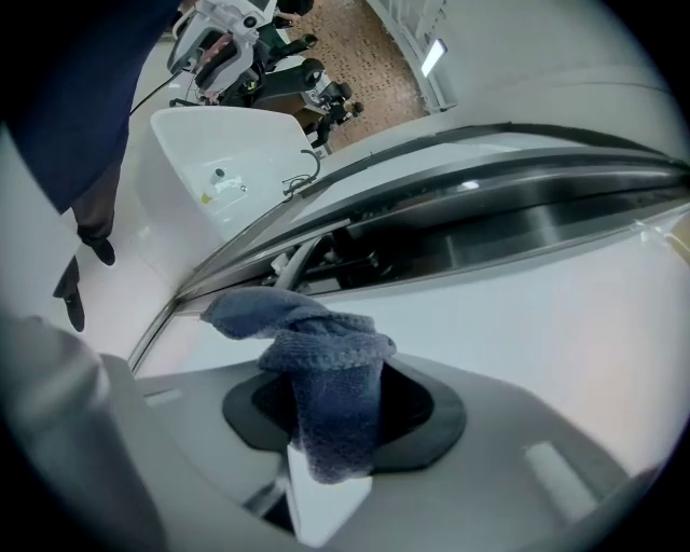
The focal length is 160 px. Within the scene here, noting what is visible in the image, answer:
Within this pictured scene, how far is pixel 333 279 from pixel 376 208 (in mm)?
114

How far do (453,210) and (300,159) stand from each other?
176.6 centimetres

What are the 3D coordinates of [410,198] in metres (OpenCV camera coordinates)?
(0.083, -0.094, 0.191)

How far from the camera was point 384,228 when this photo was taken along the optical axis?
199 mm

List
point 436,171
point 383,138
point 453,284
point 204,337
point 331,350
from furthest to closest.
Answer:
point 383,138 > point 204,337 > point 436,171 > point 453,284 > point 331,350

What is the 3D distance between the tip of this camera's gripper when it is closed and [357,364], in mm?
38

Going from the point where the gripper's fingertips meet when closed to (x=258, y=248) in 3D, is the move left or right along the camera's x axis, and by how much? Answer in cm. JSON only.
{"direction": "left", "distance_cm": 19.0}

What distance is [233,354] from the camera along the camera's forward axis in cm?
19.3

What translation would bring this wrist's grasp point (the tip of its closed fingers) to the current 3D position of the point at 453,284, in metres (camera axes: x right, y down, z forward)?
(0.105, -0.042, 0.026)

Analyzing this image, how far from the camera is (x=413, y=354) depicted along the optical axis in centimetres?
10.8

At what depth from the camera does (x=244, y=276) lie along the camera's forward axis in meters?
0.338

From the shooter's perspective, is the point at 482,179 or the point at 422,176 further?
the point at 422,176

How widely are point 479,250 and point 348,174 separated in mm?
1820

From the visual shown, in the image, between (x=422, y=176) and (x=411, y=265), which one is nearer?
(x=411, y=265)

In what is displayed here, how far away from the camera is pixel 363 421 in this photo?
0.070m

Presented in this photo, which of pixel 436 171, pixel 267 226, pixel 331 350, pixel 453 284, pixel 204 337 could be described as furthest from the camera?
pixel 267 226

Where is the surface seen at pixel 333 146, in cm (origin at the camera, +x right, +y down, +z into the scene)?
(-27.0, -286.3, 315.1)

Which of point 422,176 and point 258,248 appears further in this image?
point 258,248

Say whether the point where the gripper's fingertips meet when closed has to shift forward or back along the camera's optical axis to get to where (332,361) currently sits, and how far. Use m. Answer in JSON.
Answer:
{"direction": "back", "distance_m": 0.037}

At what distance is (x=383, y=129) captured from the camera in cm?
277.4

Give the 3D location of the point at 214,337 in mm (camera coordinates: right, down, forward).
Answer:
(-252, 127, 249)

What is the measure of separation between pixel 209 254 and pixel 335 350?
38.82 inches

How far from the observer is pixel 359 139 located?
2.986 m

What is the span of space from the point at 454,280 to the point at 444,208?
0.295 ft

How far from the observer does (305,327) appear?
0.085 m

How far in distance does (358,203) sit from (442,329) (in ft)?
0.658

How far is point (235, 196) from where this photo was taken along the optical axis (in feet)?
3.403
